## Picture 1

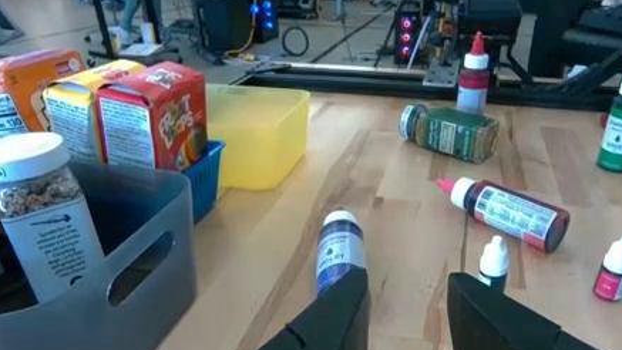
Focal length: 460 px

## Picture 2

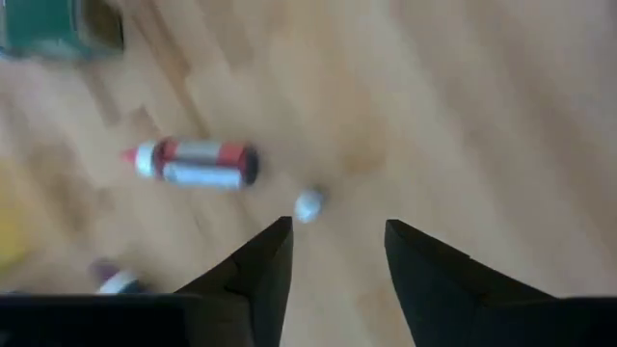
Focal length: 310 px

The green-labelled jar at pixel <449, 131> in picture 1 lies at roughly forty-eight centimetres from the camera.
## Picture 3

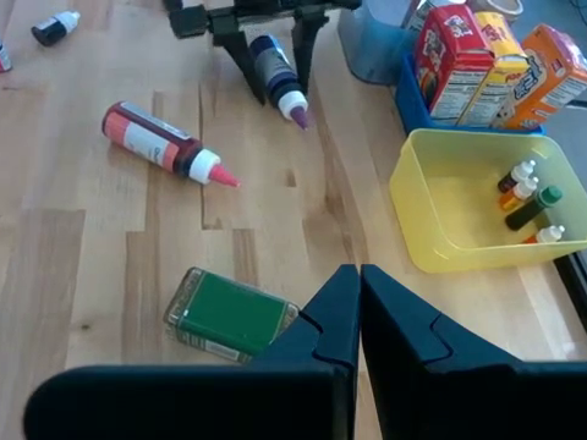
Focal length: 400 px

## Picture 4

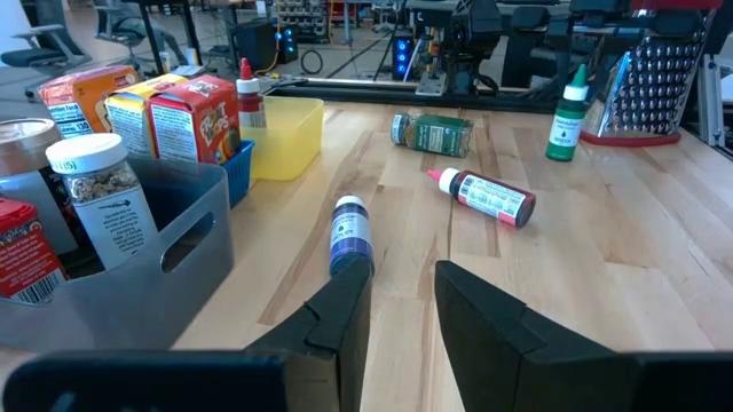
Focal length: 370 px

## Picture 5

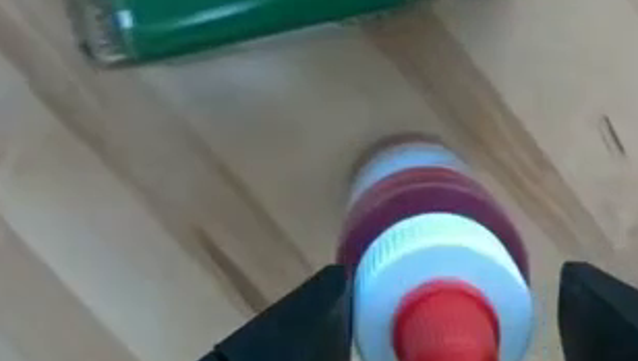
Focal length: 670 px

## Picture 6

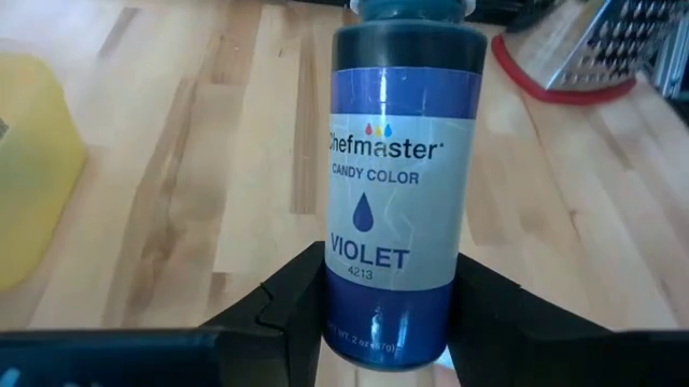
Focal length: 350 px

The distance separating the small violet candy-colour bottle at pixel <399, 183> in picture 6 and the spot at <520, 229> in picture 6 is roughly twenty-three centimetres.
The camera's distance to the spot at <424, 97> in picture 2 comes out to twenty-five centimetres.
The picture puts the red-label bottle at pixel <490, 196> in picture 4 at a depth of thirty-nine centimetres.
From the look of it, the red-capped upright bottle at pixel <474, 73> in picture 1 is fifty-two centimetres from the camera.
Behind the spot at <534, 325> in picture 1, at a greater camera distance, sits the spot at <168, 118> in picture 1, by twenty-nine centimetres.
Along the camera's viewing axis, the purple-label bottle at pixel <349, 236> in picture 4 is thirty centimetres out.
